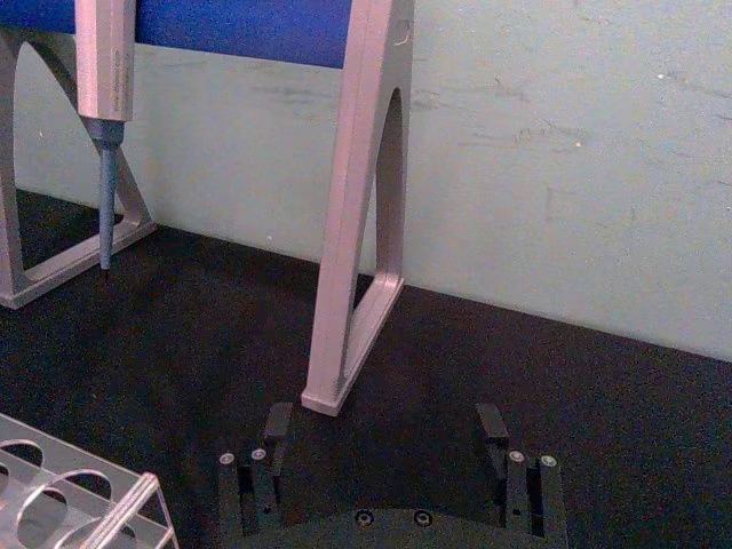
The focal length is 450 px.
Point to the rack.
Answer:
[79, 448]

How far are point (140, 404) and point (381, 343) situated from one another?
178 millimetres

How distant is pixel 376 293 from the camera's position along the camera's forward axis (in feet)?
1.30

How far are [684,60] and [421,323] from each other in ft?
0.85

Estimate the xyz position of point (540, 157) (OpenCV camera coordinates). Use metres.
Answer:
(0.138, -0.092, 0.349)

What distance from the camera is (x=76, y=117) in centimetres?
48.4

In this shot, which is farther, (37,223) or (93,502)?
(37,223)

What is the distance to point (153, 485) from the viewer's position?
6.33 inches

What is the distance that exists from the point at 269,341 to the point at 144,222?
0.764ft

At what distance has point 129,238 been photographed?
467mm

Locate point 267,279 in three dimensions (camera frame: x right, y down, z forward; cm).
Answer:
(-9.2, 0.5, 43.0)

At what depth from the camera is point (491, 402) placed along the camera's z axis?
0.32m

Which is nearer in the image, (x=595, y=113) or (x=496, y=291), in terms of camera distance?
(x=595, y=113)

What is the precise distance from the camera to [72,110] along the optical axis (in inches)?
18.94

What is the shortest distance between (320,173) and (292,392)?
207 mm

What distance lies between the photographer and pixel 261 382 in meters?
0.32

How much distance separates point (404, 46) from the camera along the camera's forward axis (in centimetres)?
25.0

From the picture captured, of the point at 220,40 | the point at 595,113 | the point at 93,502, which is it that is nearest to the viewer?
the point at 93,502
